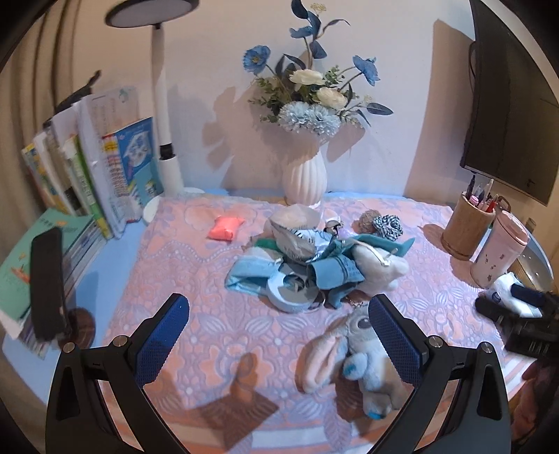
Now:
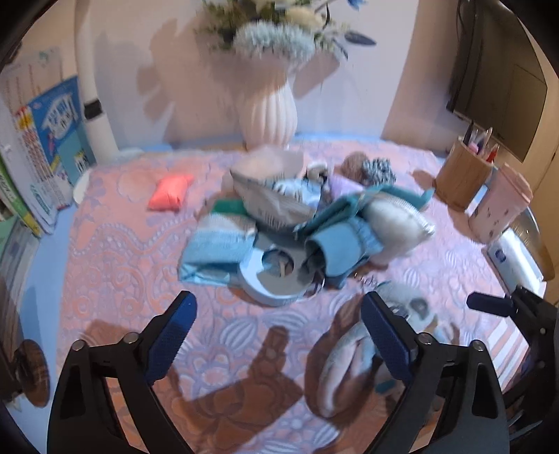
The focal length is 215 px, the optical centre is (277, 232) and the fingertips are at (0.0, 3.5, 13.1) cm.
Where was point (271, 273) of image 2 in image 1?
[288, 288]
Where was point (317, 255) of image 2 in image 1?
[314, 276]
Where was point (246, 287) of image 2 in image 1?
[270, 295]
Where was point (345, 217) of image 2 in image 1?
[335, 254]
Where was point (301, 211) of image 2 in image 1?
[309, 249]
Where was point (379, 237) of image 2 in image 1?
[361, 271]
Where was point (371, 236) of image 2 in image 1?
[353, 269]
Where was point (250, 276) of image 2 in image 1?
[273, 288]
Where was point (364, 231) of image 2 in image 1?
[348, 264]
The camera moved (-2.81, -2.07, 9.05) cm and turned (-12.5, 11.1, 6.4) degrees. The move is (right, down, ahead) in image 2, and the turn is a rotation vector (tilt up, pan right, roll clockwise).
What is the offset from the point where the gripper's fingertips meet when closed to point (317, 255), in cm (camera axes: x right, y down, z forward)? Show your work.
Same point in image 1: (314, 276)
Lens distortion: small
Without the rotation = (314, 276) rotated by (12.5, -11.1, -6.4) degrees = (274, 226)
Parallax in x = 274 - 317 = -43 px
Pixels from centre = 274 - 277 = -3 px
Depth = (focal length * move right - pixels from centre * move ahead) / parallax = (215 * (-2.81) - (-3) * 9.05) / (-43) = (-604.15 - (-27.15)) / (-43) = -577 / (-43) = 13.4 cm
Right of the camera = (x - centre x) * depth / focal length = (317 - 277) * 13.4 / 215 = 2.5 cm
Down from the camera = (y - centre y) * depth / focal length = (255 - 232) * 13.4 / 215 = 1.4 cm
Offset = (right, down, depth) - fingertips = (2.5, 1.4, 13.4) - (0.0, 3.5, 13.1) = (2.5, -2.1, 0.3) cm
Is that point where the fingertips would close? no
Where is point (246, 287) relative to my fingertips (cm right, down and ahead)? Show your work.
Same point in image 1: (270, 295)
Lens distortion: small
Without the rotation = (270, 295) rotated by (12.5, -11.1, -6.4) degrees = (233, 250)
Parallax in y = 250 - 287 = -37 px
Pixels from centre = 250 - 232 = 18 px
Depth = (focal length * move down - pixels from centre * move ahead) / parallax = (215 * (-2.07) - 18 * 9.05) / (-37) = (-445.05 - 162.9) / (-37) = -607.95 / (-37) = 16.4 cm
Right of the camera = (x - centre x) * depth / focal length = (246 - 277) * 16.4 / 215 = -2.4 cm
Down from the camera = (y - centre y) * depth / focal length = (287 - 232) * 16.4 / 215 = 4.2 cm
Offset = (right, down, depth) - fingertips = (-2.4, 4.2, 16.4) - (0.0, 3.5, 13.1) = (-2.4, 0.7, 3.3) cm
Is that point where the fingertips would close? no
